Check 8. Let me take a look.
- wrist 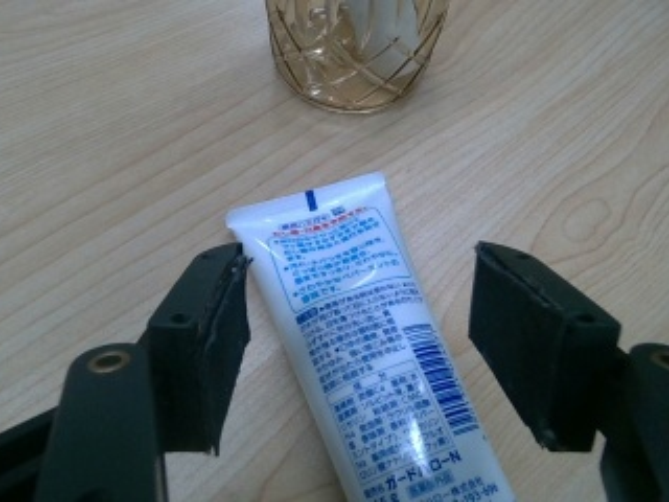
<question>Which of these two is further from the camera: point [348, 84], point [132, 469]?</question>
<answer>point [348, 84]</answer>
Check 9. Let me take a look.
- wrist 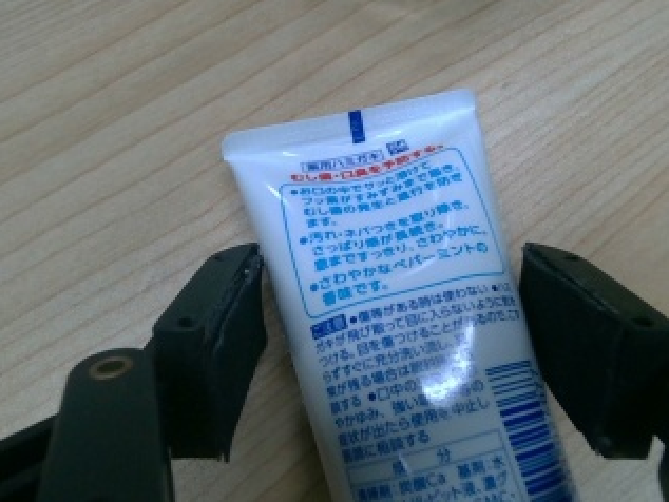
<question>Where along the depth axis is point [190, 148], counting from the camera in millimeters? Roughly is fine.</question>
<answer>119</answer>
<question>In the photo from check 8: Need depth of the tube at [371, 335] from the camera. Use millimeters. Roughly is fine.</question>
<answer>132</answer>
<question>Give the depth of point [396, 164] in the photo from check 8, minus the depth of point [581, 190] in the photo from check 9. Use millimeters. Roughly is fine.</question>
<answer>76</answer>
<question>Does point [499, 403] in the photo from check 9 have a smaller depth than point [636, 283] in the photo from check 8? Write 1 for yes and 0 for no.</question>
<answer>1</answer>
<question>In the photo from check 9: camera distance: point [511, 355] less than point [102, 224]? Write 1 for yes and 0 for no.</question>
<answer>1</answer>
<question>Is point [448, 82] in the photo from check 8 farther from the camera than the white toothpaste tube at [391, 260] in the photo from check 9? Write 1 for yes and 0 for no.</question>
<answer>1</answer>
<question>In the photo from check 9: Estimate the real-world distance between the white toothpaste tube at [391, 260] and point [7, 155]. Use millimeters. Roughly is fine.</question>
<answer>104</answer>
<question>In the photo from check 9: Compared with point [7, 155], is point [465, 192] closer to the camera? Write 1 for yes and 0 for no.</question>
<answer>1</answer>
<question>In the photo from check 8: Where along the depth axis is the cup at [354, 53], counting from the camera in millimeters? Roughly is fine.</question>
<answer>176</answer>
